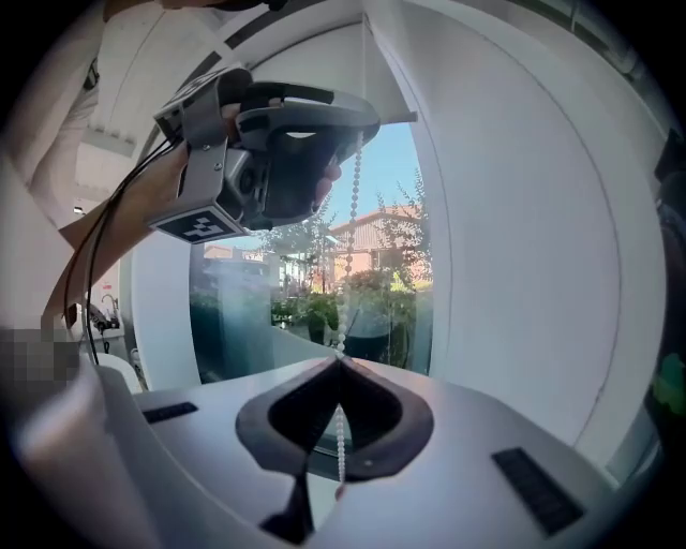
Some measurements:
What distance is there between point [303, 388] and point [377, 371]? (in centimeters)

4.1

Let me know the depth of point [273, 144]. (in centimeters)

11.6

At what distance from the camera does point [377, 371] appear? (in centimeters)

8.3

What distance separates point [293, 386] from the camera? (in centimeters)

6.6

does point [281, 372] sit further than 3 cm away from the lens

Yes.

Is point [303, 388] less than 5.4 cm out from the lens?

No.

